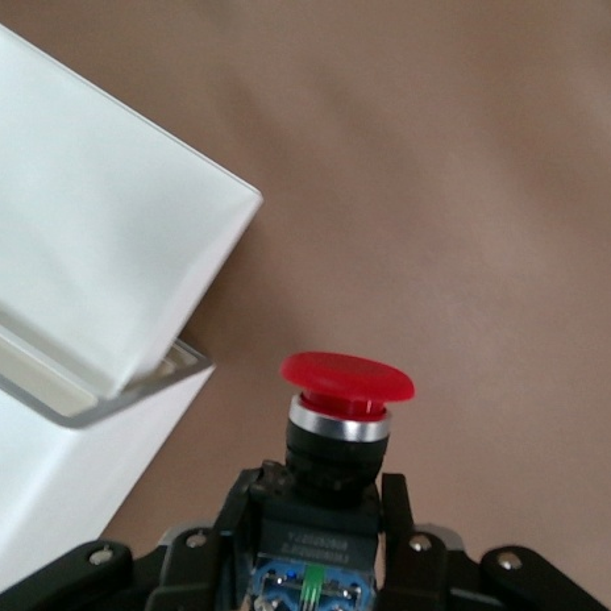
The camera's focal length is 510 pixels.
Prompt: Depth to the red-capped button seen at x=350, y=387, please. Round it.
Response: 14 centimetres

